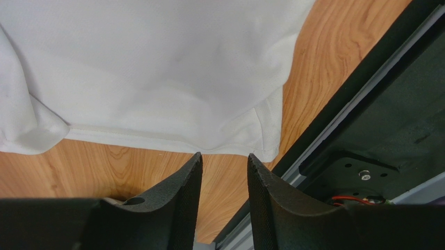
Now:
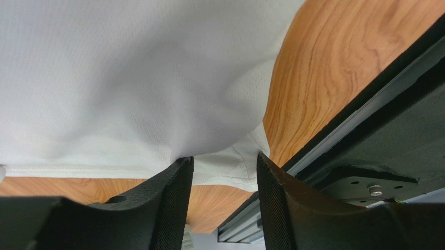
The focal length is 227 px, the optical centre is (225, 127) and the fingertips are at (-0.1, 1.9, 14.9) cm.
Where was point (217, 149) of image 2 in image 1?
[241, 119]
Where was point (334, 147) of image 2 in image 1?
[331, 133]
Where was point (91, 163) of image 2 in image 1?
[139, 128]
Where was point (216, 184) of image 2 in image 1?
[238, 154]
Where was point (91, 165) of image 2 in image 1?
[138, 130]
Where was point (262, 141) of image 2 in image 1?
[279, 115]
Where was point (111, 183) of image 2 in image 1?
[143, 156]
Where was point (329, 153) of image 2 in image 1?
[327, 139]
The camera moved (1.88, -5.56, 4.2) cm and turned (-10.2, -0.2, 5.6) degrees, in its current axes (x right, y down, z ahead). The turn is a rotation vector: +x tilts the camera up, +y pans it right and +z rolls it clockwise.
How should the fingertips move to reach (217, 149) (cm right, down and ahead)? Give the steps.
In image 1: (241, 119)
Lens distortion: small
Without the rotation = (241, 119) rotated by (10.2, 0.2, -5.6) degrees = (239, 76)
Disparity in y = 76 - 149 = -73 px
Pixels from centre = 76 - 127 = -51 px
Depth = (focal length * move down - pixels from centre * move ahead) / disparity = (227 * (-5.56) - (-51) * 4.2) / (-73) = (-1262.12 - (-214.2)) / (-73) = -1047.92 / (-73) = 14.4 cm
Right of the camera = (x - centre x) * depth / focal length = (217 - 225) * 14.4 / 227 = -0.5 cm
Down from the camera = (y - centre y) * depth / focal length = (149 - 127) * 14.4 / 227 = 1.4 cm
From the fingertips = (right, down, depth) - fingertips = (-0.5, 1.4, 14.4) - (-0.1, 1.9, 14.9) = (-0.4, -0.5, -0.5) cm
Would the fingertips close on that exact spot? yes
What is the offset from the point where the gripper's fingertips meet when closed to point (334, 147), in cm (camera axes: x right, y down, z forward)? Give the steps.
In image 1: (331, 133)
Lens distortion: small
Without the rotation = (331, 133) rotated by (10.2, 0.2, -5.6) degrees = (332, 82)
Disparity in y = 82 - 147 = -65 px
Pixels from centre = 82 - 127 = -45 px
Depth = (focal length * move down - pixels from centre * move ahead) / disparity = (227 * (-5.56) - (-45) * 4.2) / (-65) = (-1262.12 - (-189)) / (-65) = -1073.12 / (-65) = 16.5 cm
Right of the camera = (x - centre x) * depth / focal length = (334 - 225) * 16.5 / 227 = 7.9 cm
Down from the camera = (y - centre y) * depth / focal length = (147 - 127) * 16.5 / 227 = 1.5 cm
From the fingertips = (right, down, depth) - fingertips = (7.9, 1.5, 16.5) - (-0.1, 1.9, 14.9) = (8.0, -0.4, 1.6) cm
Would the fingertips close on that exact spot? no
